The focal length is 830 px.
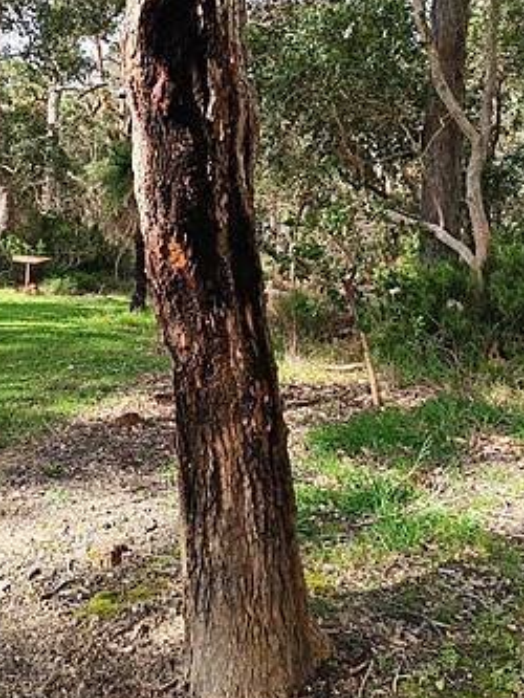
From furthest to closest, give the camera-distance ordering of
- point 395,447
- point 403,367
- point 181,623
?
point 403,367
point 395,447
point 181,623

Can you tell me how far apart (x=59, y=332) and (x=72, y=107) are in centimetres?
1606

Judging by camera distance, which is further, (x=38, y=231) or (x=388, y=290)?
(x=38, y=231)

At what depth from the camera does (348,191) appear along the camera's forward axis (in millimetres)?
8123

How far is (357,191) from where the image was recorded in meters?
7.86

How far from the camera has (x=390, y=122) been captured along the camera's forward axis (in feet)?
25.1

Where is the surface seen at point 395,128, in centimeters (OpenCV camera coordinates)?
(127, -210, 776)

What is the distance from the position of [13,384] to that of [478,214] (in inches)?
127

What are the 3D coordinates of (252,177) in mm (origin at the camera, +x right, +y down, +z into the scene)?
(-21, -391, 1853)

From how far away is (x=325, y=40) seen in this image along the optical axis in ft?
23.8

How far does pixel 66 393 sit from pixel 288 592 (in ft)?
10.4

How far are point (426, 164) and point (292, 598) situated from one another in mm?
5205

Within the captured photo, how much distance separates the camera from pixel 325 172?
7986 millimetres

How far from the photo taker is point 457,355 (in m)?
5.34

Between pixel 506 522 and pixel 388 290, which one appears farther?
pixel 388 290

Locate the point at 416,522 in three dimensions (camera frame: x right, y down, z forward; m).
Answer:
(0.56, 0.62, 3.14)

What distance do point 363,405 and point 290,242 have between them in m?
2.66

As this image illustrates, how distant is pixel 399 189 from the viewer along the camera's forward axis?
9.81 m

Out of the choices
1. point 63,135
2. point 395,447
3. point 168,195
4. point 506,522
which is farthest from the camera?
point 63,135

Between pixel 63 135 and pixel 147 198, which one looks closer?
pixel 147 198

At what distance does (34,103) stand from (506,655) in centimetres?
2045

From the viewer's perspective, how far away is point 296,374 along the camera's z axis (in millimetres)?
5633

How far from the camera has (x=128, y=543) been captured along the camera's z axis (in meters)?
3.04
